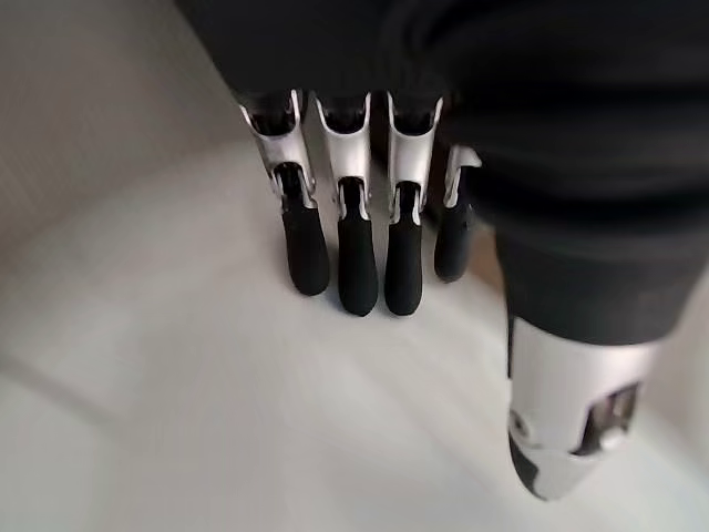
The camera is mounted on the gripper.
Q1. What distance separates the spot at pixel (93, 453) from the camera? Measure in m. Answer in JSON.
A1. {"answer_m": 0.127}

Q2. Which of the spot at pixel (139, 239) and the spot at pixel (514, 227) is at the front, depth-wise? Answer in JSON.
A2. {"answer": "spot at pixel (514, 227)"}

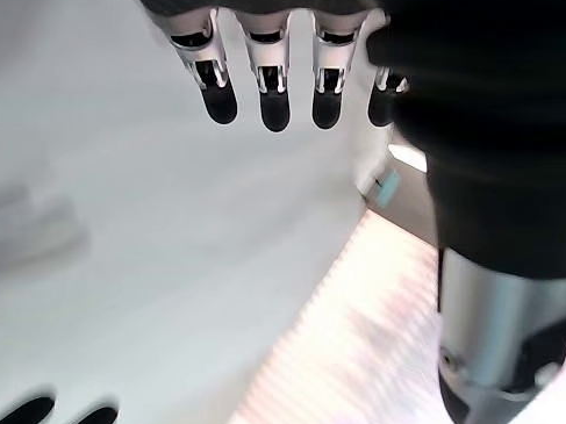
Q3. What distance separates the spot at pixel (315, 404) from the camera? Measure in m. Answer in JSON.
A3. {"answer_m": 0.985}

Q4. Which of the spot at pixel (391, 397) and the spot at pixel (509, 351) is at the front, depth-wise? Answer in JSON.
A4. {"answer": "spot at pixel (509, 351)"}

